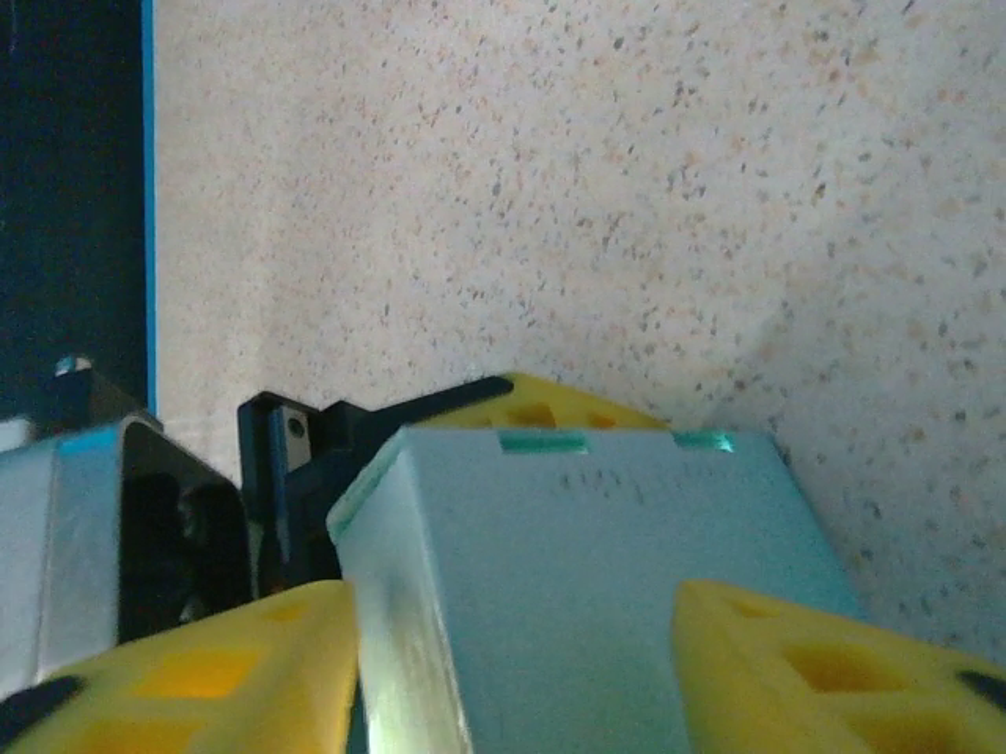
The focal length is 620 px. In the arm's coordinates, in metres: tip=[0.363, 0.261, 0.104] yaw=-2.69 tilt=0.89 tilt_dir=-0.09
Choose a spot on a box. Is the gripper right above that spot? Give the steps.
Box: at (582, 566)
Spot straight below the gripper: (514, 611)
Gap right in the image ≈ 0.002 m
Gap up in the image ≈ 0.004 m
Image right, in the arm's axes = (cos(yaw), sin(yaw)) = (cos(-2.69), sin(-2.69)) = (-0.900, -0.436)
Image up, in the arm's axes = (-sin(yaw), cos(yaw)) = (0.436, -0.900)
Move = gap right × image right + gap up × image up = 0.002 × (-0.900, -0.436) + 0.004 × (0.436, -0.900) = (0.000, -0.004) m
Goal = tip + move = (0.363, 0.261) + (0.000, -0.004) = (0.363, 0.257) m
Length of the move = √(0.000² + (-0.004)²) = 0.004 m
Lined up (within 0.02 m)? 0.004 < 0.02, so yes
